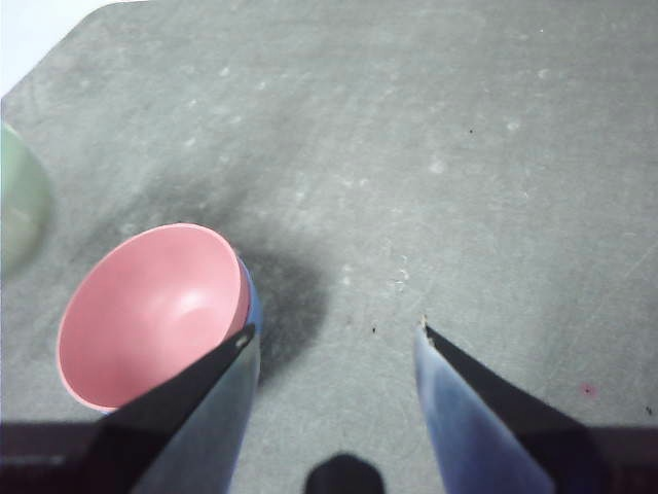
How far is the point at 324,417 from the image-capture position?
0.352 meters

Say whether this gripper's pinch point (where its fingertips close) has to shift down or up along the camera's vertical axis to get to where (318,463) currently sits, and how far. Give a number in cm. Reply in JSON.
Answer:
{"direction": "down", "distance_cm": 12.8}

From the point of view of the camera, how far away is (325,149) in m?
0.512

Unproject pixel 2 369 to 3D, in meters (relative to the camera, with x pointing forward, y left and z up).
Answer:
(0.454, 0.328, -0.122)

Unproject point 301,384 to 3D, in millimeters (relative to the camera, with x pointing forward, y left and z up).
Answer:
(370, 28, -111)

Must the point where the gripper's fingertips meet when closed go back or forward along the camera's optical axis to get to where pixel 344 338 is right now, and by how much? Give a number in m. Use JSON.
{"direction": "forward", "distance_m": 0.248}

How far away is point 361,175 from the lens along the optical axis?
0.477m

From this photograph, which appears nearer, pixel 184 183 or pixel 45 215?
pixel 45 215

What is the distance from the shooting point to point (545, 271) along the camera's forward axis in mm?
370

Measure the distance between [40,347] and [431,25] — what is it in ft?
1.882

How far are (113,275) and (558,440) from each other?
378mm

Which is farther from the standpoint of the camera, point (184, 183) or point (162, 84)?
point (162, 84)

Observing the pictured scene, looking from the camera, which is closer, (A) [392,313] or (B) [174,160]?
(A) [392,313]

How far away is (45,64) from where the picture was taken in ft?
2.619

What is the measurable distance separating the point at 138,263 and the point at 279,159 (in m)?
0.203

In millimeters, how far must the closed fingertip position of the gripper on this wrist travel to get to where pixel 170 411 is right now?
59

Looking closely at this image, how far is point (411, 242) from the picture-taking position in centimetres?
41.7

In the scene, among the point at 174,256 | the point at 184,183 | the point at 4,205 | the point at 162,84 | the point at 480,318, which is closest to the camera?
the point at 4,205

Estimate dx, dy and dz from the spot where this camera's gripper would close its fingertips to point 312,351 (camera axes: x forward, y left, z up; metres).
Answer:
(0.249, 0.021, -0.062)

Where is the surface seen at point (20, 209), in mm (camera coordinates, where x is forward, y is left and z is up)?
(313, 213, 24)

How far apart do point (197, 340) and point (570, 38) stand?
0.500m

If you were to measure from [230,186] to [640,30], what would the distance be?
18.59 inches

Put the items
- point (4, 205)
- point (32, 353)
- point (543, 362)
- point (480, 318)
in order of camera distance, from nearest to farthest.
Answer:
point (4, 205) → point (543, 362) → point (480, 318) → point (32, 353)

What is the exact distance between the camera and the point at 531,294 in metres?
0.363

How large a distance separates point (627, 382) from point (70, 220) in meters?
0.576

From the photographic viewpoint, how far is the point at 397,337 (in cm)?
37.1

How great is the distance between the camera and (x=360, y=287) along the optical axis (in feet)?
1.327
